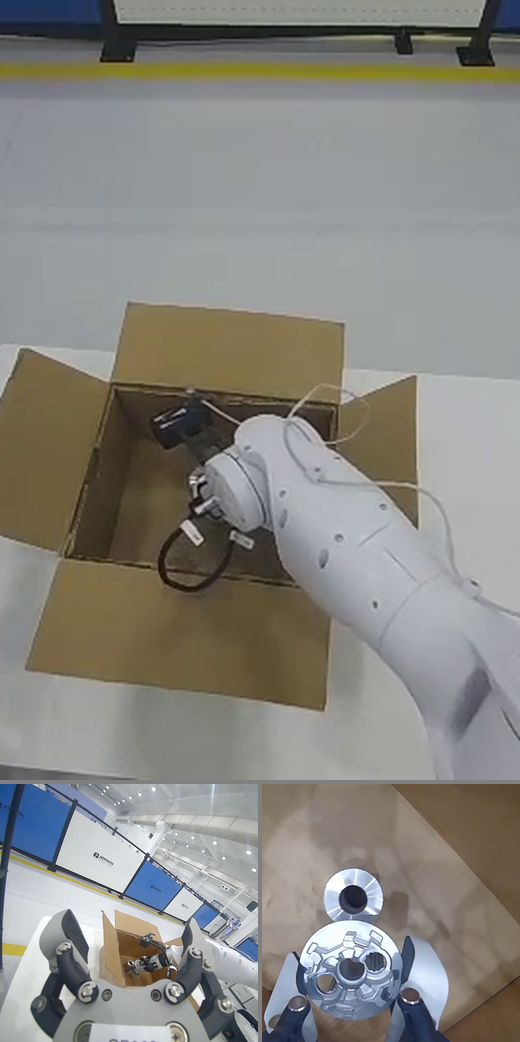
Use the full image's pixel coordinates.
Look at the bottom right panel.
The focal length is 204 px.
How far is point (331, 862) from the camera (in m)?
0.170
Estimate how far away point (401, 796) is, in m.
0.147
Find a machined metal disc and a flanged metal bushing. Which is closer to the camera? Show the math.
Machined metal disc: at (349, 979), depth ~ 10.9 cm
Flanged metal bushing: at (354, 898), depth ~ 13.9 cm
Compare the depths: 10.9 < 13.9
Answer: machined metal disc
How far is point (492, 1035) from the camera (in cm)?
17.5
